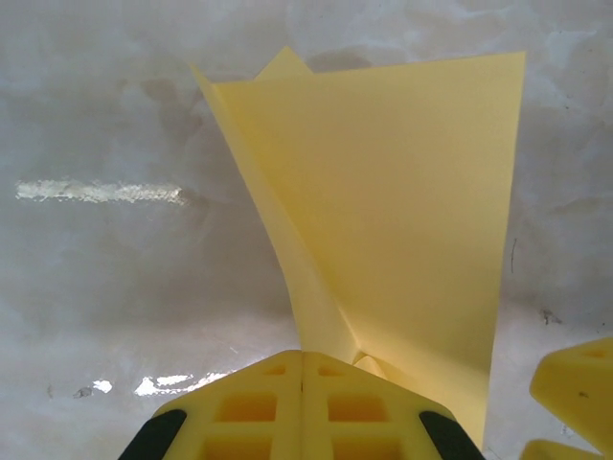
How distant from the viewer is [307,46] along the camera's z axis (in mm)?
124

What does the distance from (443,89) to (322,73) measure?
44 millimetres

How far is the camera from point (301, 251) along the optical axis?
0.13 metres

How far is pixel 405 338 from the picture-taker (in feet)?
0.45

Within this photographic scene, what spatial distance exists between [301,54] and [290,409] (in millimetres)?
107

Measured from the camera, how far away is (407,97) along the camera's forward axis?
13.1 cm

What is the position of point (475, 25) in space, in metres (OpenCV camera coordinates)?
(0.063, -0.074, 0.134)

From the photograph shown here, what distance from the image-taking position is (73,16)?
11.1cm

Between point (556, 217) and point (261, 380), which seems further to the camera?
point (556, 217)

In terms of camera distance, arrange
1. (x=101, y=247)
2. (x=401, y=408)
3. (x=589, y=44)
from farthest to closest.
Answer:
(x=589, y=44)
(x=101, y=247)
(x=401, y=408)

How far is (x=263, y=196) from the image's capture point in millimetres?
128

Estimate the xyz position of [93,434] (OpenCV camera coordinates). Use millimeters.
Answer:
(-71, 69, 128)

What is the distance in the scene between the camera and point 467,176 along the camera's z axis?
5.45 inches

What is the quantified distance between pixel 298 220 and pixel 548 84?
10.9 centimetres

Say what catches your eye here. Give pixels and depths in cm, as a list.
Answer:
- paper plane [402, 192]: 13.4 cm

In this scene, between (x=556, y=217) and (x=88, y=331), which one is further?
(x=556, y=217)

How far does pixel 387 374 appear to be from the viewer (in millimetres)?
141

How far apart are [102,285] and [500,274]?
14.5 centimetres
